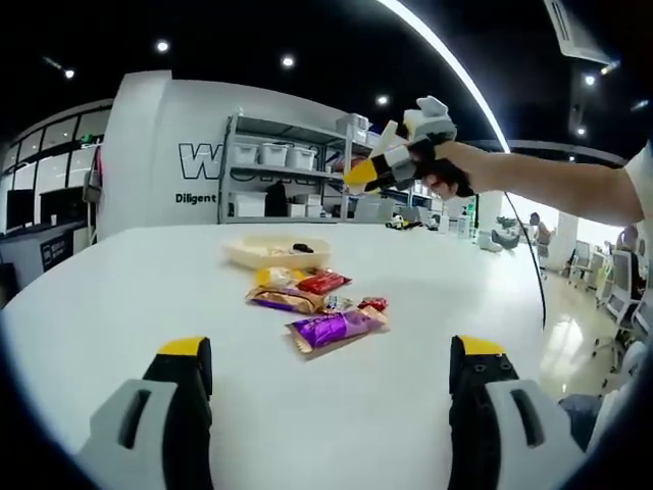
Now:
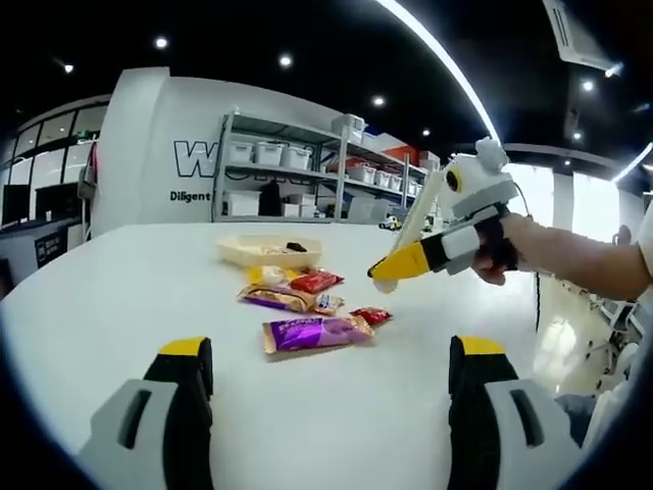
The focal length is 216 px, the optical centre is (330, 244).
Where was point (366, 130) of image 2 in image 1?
[371, 129]
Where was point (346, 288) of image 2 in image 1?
[353, 288]
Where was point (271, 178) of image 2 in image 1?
[277, 178]
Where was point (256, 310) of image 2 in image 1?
[264, 312]
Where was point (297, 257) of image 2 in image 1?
[304, 258]
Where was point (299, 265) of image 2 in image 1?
[306, 266]
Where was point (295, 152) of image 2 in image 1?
[300, 153]
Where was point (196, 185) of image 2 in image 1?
[201, 187]
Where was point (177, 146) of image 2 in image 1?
[181, 149]
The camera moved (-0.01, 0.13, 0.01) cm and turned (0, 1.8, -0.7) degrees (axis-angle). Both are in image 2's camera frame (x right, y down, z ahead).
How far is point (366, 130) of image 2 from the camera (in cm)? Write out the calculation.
Same point in image 1: (371, 129)
Lens distortion: too large to triangulate
Depth by eye ~ 358.2 cm
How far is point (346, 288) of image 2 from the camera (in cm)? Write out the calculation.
Same point in image 1: (353, 288)
Lens distortion: small
Without the rotation = (353, 288) rotated by (0, -1.8, 0.7) degrees = (346, 288)
Shift in x = 346 - 346 = 0 px, too small to triangulate
Depth by eye ~ 30.0 cm
